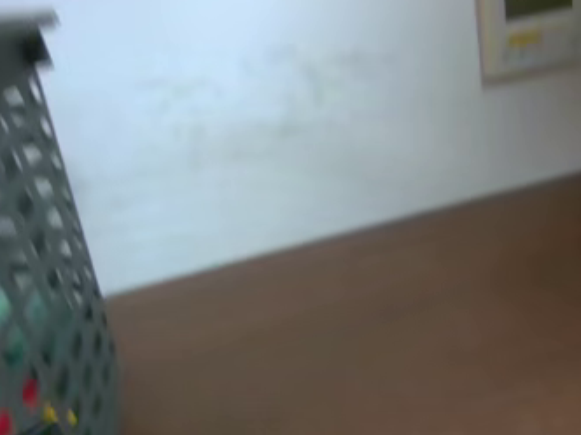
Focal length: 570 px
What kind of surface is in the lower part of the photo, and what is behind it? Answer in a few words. A plain brown surface, with a white wall behind
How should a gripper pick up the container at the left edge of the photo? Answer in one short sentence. Grip it gently by its top rim and keep it upright so nothing inside spills out.
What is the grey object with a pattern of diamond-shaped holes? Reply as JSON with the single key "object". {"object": "plastic basket"}
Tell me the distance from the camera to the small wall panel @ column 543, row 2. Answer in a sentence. It's roughly 23.0 inches from the lens.
